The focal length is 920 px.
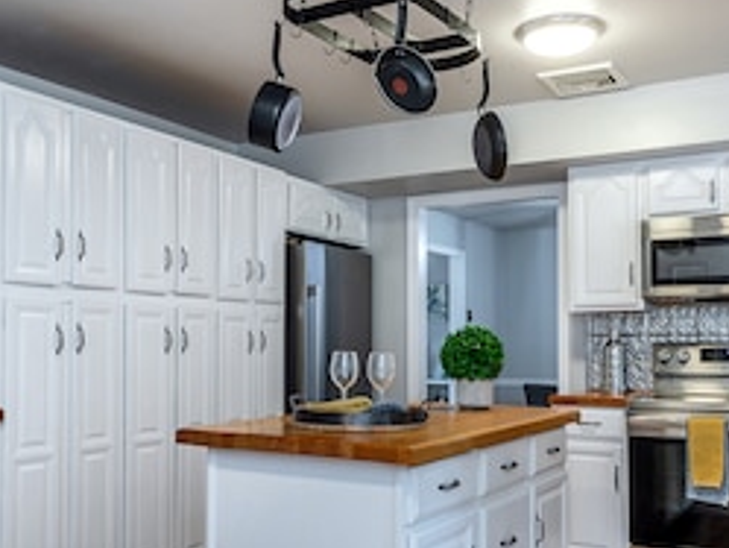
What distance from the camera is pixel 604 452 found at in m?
4.34

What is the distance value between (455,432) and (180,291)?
6.80 feet

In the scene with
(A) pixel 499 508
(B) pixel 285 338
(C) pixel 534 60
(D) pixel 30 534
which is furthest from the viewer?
(B) pixel 285 338

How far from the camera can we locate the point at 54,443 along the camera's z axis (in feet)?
11.4

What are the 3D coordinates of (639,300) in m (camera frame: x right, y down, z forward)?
(1.33, 0.15, 4.55)

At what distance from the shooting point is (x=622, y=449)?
430 centimetres

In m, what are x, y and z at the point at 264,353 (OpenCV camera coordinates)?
(-0.52, 0.42, 4.69)

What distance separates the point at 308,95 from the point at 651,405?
221 cm

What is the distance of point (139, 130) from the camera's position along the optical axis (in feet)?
13.0

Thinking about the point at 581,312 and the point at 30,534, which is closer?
the point at 30,534

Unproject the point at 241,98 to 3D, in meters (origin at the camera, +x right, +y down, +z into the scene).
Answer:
(-0.62, -0.86, 4.73)

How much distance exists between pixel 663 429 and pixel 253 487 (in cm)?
239

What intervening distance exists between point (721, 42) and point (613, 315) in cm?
153

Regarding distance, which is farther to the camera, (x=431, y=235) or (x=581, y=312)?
(x=431, y=235)

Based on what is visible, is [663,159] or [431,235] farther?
[431,235]

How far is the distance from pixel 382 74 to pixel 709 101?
2.27 meters

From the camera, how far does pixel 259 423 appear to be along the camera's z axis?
2649 mm

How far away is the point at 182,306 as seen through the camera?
13.6ft

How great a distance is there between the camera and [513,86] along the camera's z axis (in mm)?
4525

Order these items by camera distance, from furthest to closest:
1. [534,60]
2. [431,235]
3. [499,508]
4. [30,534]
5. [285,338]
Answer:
[431,235]
[285,338]
[534,60]
[30,534]
[499,508]

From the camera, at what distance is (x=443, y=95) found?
15.3ft

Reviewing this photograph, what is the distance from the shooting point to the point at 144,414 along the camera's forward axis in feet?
12.9

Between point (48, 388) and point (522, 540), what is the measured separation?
1.88m
